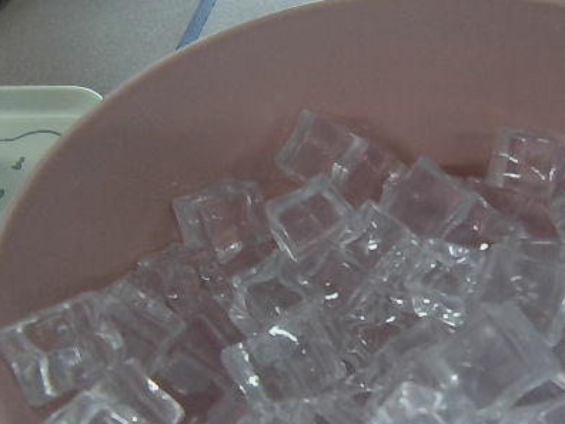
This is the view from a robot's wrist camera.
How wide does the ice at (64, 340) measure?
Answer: 2.1 centimeters
